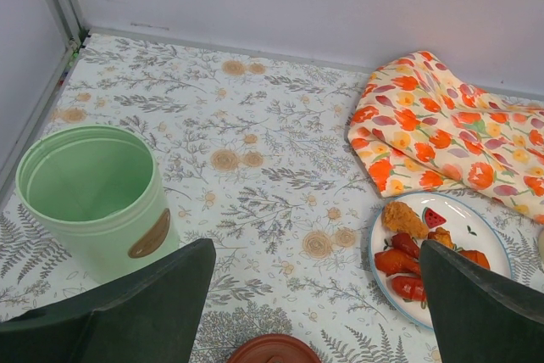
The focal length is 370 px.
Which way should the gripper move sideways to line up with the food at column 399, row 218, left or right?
right

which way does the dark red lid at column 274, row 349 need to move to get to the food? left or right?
right

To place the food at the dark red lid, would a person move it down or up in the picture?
down

